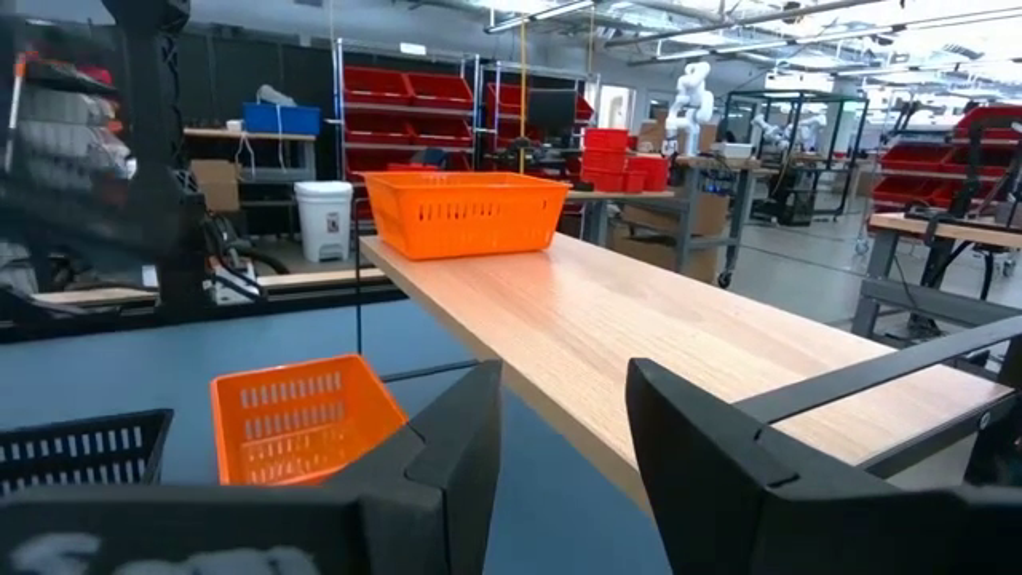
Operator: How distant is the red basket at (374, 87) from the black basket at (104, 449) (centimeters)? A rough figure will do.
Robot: 370 cm
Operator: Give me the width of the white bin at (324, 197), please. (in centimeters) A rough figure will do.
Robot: 30 cm
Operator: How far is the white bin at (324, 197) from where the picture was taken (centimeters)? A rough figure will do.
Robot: 339 cm
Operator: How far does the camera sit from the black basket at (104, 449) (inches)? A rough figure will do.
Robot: 13 in
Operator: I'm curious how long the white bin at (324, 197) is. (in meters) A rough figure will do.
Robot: 0.51 m
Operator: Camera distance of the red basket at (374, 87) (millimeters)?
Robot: 3627 mm
